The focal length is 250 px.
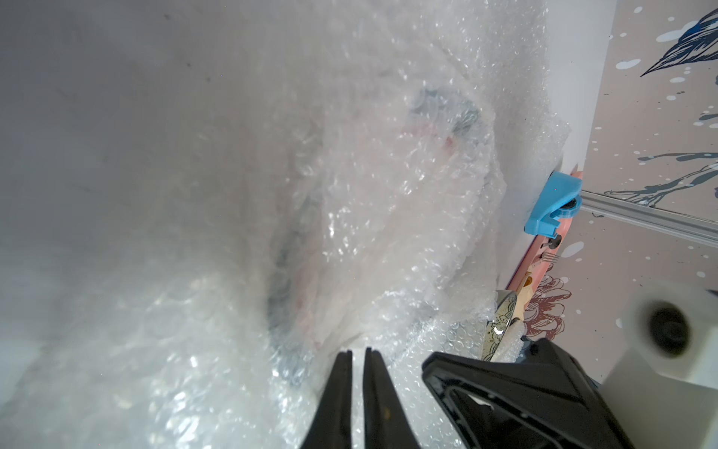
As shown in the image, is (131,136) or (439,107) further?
(439,107)

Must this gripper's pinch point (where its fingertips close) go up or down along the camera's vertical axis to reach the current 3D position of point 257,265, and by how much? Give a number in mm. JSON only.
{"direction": "up", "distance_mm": 33}

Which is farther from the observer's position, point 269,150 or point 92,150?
point 269,150

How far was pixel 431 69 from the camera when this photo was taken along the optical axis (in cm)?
12.5

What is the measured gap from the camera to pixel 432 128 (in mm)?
139

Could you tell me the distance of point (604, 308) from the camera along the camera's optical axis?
0.67 meters

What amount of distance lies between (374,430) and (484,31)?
0.19 metres

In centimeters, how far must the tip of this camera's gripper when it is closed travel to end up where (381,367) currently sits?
1.6

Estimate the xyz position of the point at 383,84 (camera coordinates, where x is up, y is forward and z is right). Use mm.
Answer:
(55, 108, 11)

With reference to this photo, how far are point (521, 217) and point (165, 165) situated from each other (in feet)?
1.40

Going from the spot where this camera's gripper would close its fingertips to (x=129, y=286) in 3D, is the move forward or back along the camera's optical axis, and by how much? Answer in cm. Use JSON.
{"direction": "back", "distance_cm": 1.9}

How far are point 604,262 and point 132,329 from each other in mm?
995

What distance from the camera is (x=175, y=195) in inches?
2.97

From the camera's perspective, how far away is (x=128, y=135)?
0.210ft

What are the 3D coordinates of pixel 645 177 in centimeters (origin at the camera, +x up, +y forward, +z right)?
(9.8, 60.6, 69.4)

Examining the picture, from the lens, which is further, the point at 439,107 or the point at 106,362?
the point at 439,107

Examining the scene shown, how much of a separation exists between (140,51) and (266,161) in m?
0.04

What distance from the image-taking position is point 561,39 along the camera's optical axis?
0.748 ft

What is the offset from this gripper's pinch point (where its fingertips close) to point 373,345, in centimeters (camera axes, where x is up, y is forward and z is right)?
(-2.7, 7.2, 1.0)

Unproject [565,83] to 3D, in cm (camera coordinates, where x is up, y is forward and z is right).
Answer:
(14.3, 27.9, 23.1)

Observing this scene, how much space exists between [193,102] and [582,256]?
0.98 meters

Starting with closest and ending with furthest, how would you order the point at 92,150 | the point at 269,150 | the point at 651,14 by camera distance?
the point at 92,150 < the point at 269,150 < the point at 651,14

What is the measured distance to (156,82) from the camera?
0.06m

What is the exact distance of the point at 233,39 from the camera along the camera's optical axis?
71 mm

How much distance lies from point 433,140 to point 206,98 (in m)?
0.11

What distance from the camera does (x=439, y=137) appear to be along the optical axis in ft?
0.48

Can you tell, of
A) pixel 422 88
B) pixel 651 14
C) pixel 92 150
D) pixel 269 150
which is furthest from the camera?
pixel 651 14
